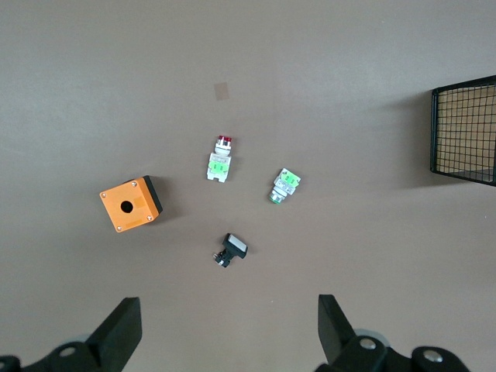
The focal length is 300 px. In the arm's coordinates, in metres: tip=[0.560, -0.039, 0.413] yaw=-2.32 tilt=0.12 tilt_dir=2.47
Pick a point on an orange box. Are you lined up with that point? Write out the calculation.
Orange box: pixel (132, 203)
Spot straight below the gripper: (242, 176)
Error right in the picture ≈ -0.191 m
Error up in the picture ≈ -0.032 m
Picture right, in the arm's axes = (cos(yaw), sin(yaw)) = (cos(-2.32), sin(-2.32)) = (-0.681, -0.732)
Picture up, in the arm's axes = (-sin(yaw), cos(yaw)) = (0.732, -0.681)
Move = error right × picture right + error up × picture up = -0.191 × (-0.681, -0.732) + (-0.032) × (0.732, -0.681) = (0.107, 0.162) m
Goal = tip + move = (0.560, -0.039) + (0.107, 0.162) = (0.667, 0.123) m
Distance to move = √(0.107² + 0.162²) = 0.194 m
Lined up (within 0.02 m)? 0.194 ≥ 0.02, so no
